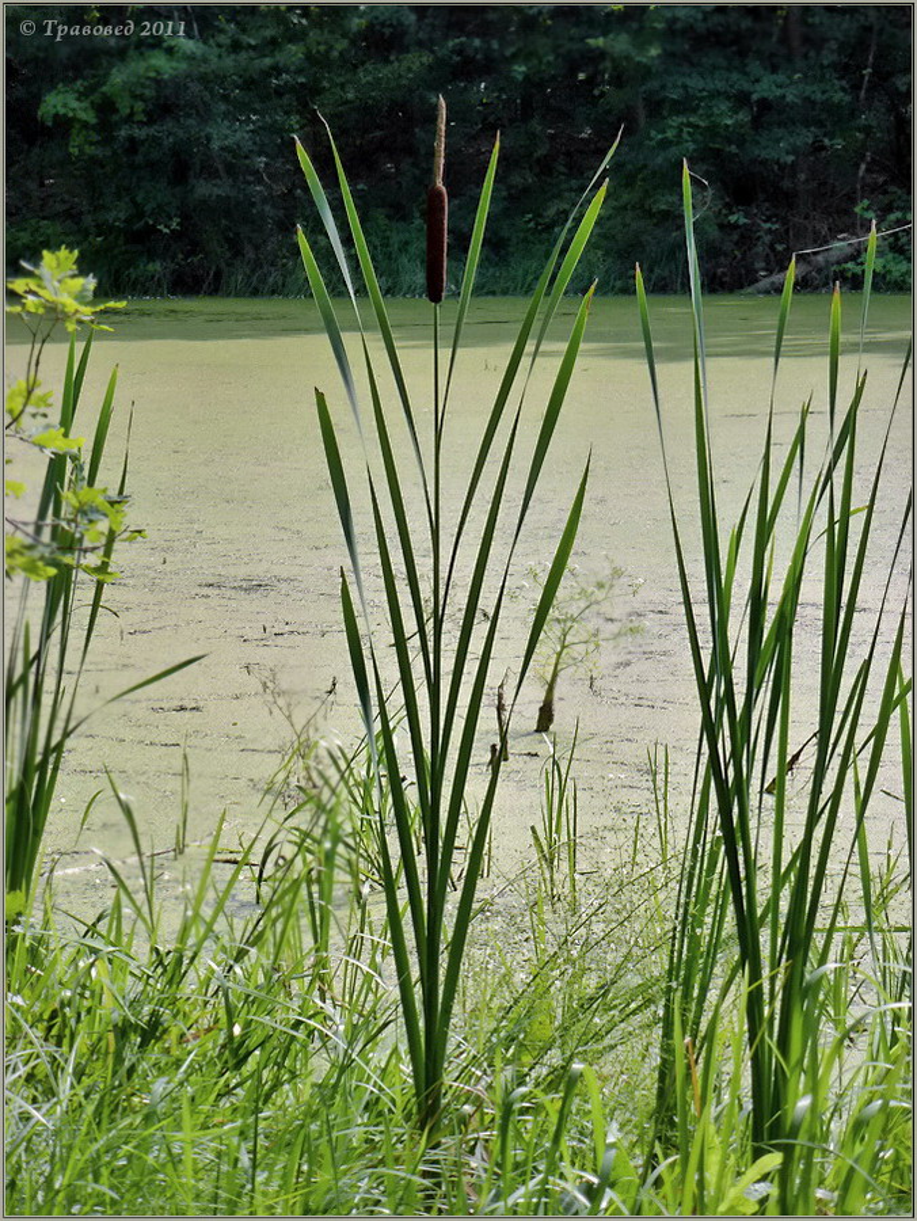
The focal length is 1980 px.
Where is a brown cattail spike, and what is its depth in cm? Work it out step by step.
Pixel: (436, 217)
Endpoints: (436, 304), (441, 98)
Size in the image = sqrt((441 - 436)**2 + (304 - 98)**2) = 206 px
True size ~ 30.0 cm
Distance from the camera = focal length * true size / size in the image = 1980 * 30.0 / 206 = 288.3 cm
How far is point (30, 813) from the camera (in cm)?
320.5
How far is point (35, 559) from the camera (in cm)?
266.5
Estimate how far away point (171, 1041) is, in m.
3.374
